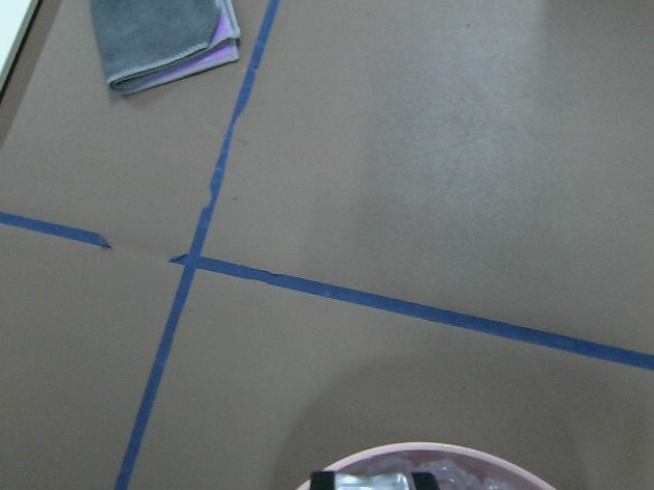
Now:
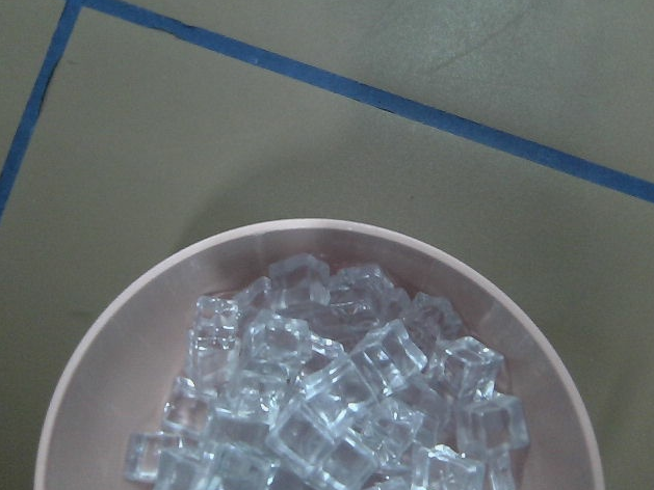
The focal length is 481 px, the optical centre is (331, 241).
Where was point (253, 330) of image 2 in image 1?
out of view
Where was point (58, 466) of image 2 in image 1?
out of view
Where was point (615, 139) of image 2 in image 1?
[614, 323]
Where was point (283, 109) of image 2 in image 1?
[352, 328]
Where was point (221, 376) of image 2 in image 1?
out of view
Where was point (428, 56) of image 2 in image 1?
[456, 276]
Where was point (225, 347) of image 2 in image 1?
out of view
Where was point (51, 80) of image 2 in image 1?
[176, 325]
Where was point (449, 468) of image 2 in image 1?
out of view
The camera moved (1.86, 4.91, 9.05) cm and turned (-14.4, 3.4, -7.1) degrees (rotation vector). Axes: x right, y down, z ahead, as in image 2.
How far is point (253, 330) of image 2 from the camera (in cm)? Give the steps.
Same point in image 1: out of view, so can't triangulate
Estimated depth ~ 21.5 cm
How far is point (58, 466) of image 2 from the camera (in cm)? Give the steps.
Same point in image 1: out of view, so can't triangulate
Estimated depth ~ 18.1 cm
